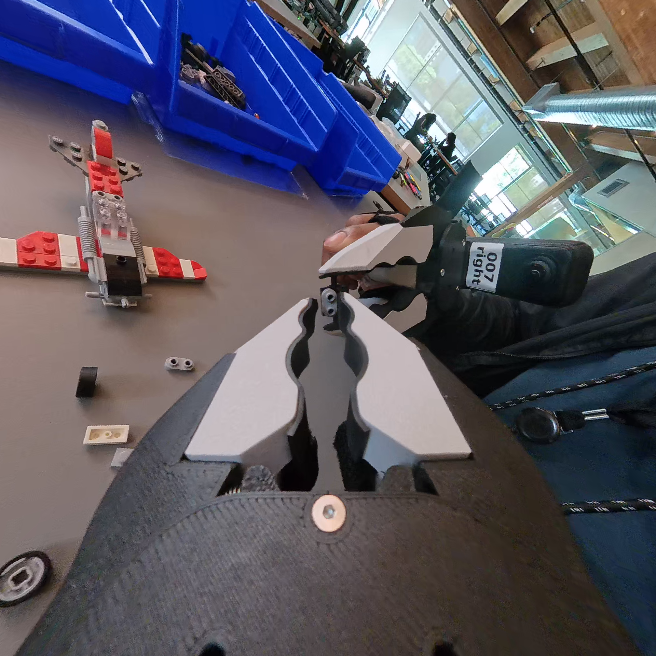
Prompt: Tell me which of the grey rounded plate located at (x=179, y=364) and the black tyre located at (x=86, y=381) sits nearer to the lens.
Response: The black tyre

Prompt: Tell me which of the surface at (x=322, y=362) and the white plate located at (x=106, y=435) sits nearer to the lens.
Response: The white plate located at (x=106, y=435)

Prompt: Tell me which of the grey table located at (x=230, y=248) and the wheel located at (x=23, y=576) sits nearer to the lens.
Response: The wheel

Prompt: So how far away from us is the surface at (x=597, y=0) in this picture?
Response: Roughly 2.973 m

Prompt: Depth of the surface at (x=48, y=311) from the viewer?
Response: Roughly 0.145 m

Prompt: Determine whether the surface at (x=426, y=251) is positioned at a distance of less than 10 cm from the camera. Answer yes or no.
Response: No

